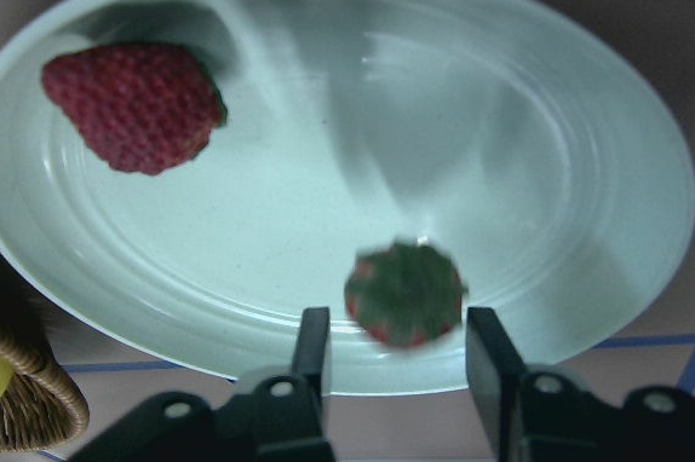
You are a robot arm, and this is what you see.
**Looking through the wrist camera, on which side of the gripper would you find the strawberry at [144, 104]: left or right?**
left

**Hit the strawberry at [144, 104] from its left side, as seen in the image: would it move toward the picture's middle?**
yes

